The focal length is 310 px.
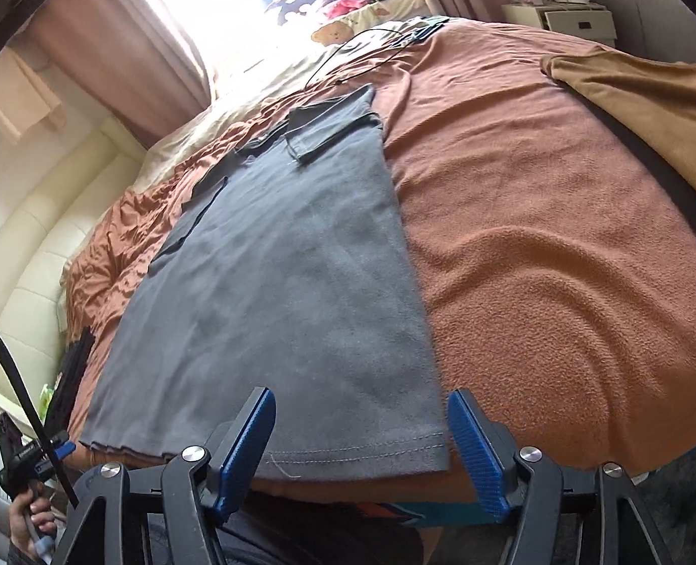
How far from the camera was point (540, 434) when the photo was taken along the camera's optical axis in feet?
0.448

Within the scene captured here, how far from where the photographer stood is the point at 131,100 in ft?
4.423

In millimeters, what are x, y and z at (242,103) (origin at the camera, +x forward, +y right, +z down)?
(1074, -418, -718)

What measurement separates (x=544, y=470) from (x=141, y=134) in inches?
89.32

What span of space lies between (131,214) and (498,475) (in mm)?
1401

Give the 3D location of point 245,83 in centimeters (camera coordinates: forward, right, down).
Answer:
(137.0, -54.3, -105.8)

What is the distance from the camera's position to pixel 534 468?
65 mm

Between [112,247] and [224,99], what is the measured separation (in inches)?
35.88

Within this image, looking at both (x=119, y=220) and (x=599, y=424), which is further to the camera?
(x=119, y=220)

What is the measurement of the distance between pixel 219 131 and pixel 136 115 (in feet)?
3.189

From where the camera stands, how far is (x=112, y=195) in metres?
1.359

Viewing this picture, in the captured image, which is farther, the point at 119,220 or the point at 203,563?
the point at 119,220

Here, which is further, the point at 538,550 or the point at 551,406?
the point at 551,406

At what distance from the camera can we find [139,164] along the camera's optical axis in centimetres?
160.0

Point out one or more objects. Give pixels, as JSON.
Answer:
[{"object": "grey shirt", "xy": [284, 295]}, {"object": "tan garment", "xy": [677, 124]}, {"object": "orange blanket", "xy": [541, 255]}]

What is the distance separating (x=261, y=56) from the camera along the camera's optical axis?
1.380m

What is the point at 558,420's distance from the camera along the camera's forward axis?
0.135m

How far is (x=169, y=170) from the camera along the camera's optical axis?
114.0cm
